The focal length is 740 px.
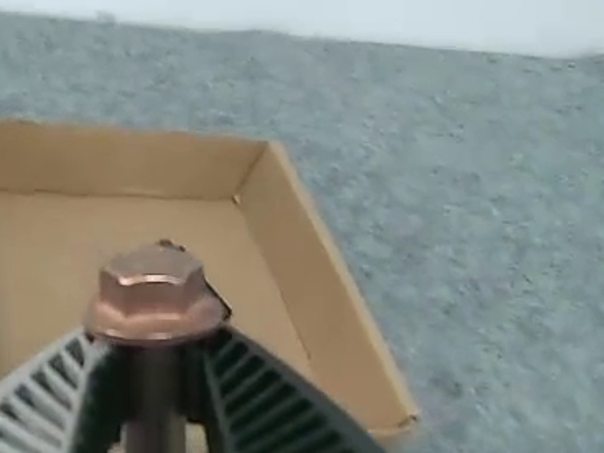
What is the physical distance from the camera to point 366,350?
0.296 m

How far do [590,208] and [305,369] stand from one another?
28.9 cm

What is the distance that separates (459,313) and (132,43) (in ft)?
0.855

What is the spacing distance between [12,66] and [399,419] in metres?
0.284

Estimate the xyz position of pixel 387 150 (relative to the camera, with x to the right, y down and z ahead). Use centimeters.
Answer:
(5.4, -4.9, 48.6)

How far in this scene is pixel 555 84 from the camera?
2.205ft

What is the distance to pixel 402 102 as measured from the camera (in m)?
0.542

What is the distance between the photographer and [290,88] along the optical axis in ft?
1.642

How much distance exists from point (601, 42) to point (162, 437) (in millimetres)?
703

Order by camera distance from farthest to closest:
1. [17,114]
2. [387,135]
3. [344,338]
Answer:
[387,135] → [17,114] → [344,338]

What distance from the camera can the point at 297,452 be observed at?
92mm

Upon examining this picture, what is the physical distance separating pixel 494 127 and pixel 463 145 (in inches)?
2.06

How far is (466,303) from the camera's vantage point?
0.397 m

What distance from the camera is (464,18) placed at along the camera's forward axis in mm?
621

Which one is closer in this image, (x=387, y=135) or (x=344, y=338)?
(x=344, y=338)

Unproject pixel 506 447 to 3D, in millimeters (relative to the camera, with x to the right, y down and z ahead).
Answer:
(88, 96, 334)

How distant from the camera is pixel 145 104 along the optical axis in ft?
1.391

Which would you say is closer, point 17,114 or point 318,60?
point 17,114

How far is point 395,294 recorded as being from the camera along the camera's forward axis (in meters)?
0.382

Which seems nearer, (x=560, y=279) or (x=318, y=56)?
(x=560, y=279)

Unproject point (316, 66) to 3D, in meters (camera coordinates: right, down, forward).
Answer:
(0.010, -0.115, 0.538)

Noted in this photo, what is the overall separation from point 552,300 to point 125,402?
0.353 metres

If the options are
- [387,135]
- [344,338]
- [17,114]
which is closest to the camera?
[344,338]
